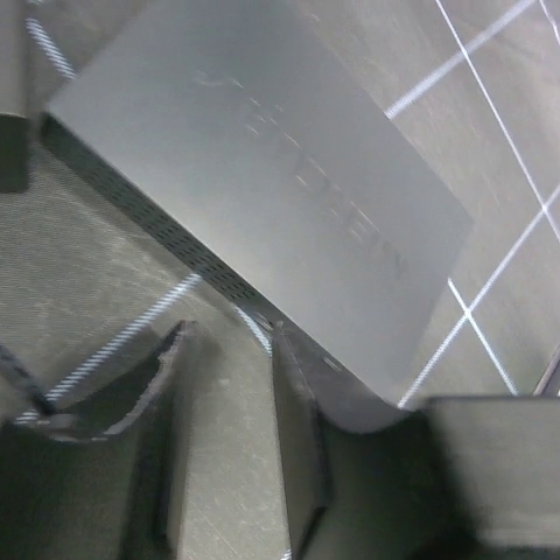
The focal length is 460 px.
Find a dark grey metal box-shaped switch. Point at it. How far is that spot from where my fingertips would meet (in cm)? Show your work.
Where the fingertips would meet: pixel (233, 338), depth ≈ 14.9 cm
Dark grey metal box-shaped switch: pixel (215, 123), depth ≈ 15.4 cm
Ahead = object depth − fingertip depth = 15.4 − 14.9 = 0.5 cm
Right of the fingertips ≈ -0.6 cm
Down from the fingertips ≈ -7.2 cm
Straight-line distance = √(ahead² + right² + down²) = √(0.5² + (-0.6)² + (-7.2)²) = 7.2 cm
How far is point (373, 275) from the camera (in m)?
0.18
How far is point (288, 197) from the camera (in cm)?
16.6
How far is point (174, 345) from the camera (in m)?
0.13
